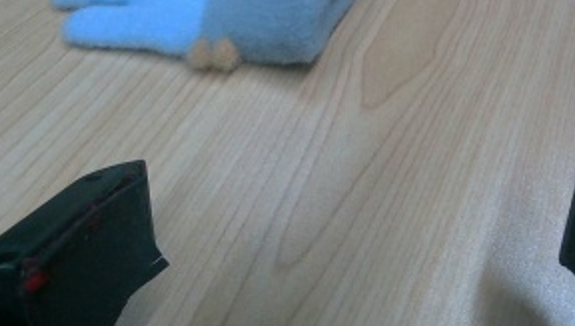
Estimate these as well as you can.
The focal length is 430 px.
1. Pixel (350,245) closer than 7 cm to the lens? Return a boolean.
False
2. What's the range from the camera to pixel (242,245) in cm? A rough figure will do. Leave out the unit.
12
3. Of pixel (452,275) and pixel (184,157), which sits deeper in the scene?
pixel (184,157)
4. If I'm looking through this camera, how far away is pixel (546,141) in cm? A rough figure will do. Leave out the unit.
12
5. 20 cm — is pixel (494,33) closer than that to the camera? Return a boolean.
True
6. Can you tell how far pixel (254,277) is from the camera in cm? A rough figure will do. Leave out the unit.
11
